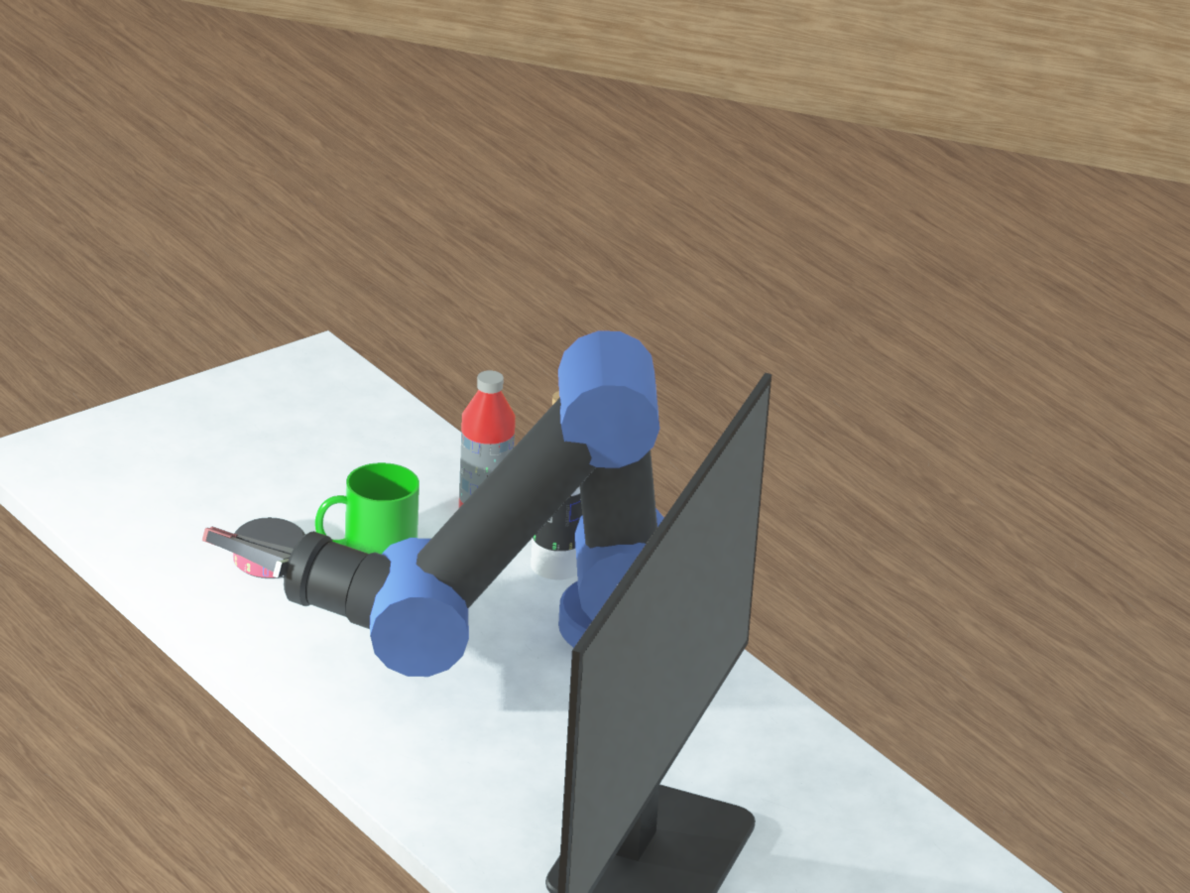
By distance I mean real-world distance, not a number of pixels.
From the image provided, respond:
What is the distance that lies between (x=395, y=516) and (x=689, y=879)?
651 mm

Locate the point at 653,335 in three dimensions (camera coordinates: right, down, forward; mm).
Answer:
(95, -182, 6452)

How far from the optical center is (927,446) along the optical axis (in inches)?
244.18

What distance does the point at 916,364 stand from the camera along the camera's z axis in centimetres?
641.7

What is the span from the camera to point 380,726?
430.0 cm

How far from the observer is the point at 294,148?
273.32 inches

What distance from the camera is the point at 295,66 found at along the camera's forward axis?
23.661 feet

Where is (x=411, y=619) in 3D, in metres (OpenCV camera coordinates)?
(-0.200, 0.188, 4.256)

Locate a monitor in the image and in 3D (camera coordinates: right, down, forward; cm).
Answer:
(664, 686), at (7.1, 24.4, 400.1)

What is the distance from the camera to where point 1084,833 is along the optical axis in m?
5.371

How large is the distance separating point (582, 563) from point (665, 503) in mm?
1633

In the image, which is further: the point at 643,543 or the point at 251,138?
the point at 251,138

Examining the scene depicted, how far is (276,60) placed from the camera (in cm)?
723.2

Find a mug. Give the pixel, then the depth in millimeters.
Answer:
[377,507], 4497 millimeters

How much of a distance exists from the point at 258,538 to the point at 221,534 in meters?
0.166

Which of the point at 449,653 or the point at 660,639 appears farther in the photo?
the point at 449,653

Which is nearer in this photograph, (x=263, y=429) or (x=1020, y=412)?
(x=263, y=429)

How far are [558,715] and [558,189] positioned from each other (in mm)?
2639

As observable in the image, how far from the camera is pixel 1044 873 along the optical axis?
5.292 m
